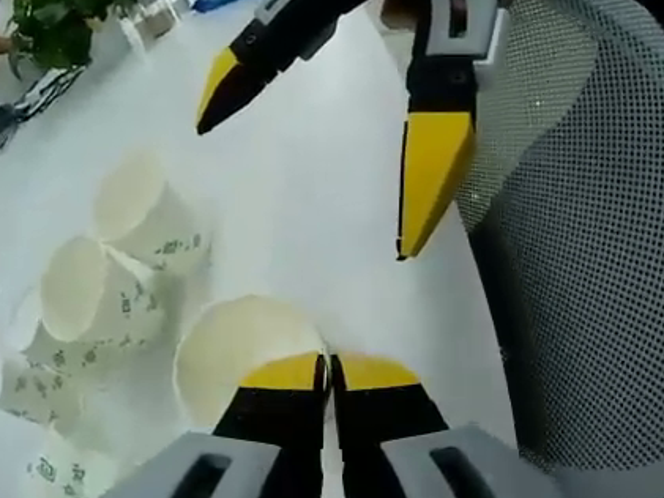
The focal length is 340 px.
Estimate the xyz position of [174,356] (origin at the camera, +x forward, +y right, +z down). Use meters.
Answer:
(0.224, -0.117, 0.086)

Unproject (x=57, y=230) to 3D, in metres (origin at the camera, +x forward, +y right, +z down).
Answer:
(0.326, -0.354, -0.007)

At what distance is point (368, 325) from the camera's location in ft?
0.694

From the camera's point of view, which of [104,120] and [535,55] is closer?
[535,55]

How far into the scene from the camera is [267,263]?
0.811 feet

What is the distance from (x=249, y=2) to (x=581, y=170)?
2.136 feet

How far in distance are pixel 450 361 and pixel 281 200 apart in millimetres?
178

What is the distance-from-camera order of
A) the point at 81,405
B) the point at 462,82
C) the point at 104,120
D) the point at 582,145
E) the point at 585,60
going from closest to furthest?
the point at 462,82
the point at 585,60
the point at 582,145
the point at 81,405
the point at 104,120

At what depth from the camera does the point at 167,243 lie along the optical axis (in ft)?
0.695

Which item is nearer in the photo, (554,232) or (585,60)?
(585,60)

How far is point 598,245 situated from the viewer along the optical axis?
16.7 centimetres

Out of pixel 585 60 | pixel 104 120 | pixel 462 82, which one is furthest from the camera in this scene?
pixel 104 120

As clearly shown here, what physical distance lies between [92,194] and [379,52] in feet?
1.309

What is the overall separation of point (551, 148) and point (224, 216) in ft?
0.912

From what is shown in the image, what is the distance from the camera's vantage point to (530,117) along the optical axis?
0.739 feet

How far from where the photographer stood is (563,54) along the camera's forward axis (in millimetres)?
161

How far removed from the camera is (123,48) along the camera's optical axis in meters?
0.562

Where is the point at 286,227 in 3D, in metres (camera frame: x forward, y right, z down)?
(0.258, -0.035, -0.016)

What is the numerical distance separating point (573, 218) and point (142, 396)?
346 millimetres

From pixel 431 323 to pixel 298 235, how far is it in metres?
0.117

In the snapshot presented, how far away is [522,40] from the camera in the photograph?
0.186 m

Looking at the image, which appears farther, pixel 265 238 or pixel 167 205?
pixel 265 238

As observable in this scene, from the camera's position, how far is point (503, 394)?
17.2cm
